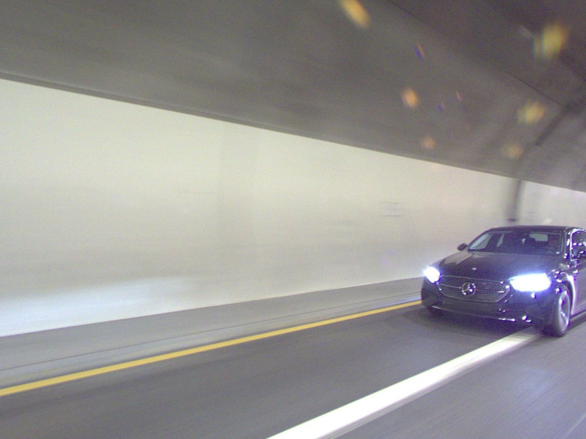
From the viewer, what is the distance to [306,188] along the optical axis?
896 centimetres

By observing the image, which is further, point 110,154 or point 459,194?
point 459,194

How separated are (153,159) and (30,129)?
5.68ft

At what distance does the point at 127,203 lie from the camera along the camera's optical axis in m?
6.24

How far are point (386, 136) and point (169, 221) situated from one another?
5.78 m

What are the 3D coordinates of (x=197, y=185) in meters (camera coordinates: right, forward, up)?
(-1.59, 7.10, 0.55)

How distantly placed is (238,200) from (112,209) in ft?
7.58

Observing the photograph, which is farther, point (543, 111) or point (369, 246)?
point (543, 111)

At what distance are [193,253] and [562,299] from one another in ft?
17.1

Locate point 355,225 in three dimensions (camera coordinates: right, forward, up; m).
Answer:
(1.38, 10.00, -0.14)

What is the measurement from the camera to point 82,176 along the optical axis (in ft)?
19.0

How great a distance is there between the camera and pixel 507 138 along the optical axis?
1459 cm

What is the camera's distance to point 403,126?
10.7 m

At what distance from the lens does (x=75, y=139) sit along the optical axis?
566 cm

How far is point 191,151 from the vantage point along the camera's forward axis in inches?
273

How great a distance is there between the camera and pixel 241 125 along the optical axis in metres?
7.47

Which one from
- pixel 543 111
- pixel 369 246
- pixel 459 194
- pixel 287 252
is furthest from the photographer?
pixel 543 111

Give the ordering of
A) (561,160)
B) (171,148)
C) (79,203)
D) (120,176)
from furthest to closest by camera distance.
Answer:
(561,160), (171,148), (120,176), (79,203)

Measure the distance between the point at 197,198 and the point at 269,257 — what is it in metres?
1.80

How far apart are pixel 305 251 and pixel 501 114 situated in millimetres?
8214

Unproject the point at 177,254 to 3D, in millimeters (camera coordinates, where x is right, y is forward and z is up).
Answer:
(-1820, 6714, -528)

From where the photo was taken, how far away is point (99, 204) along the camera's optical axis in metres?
5.92

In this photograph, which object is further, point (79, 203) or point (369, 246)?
point (369, 246)
